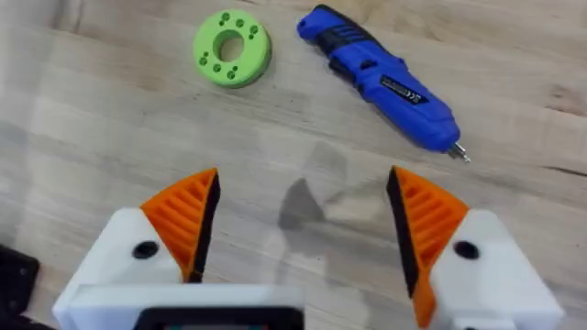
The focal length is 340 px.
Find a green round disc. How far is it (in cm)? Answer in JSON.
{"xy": [229, 24], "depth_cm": 38.5}
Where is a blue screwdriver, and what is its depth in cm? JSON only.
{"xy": [363, 63], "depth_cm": 34.0}
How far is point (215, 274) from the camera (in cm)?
38.8
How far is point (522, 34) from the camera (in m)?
0.355
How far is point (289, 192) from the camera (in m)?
0.381
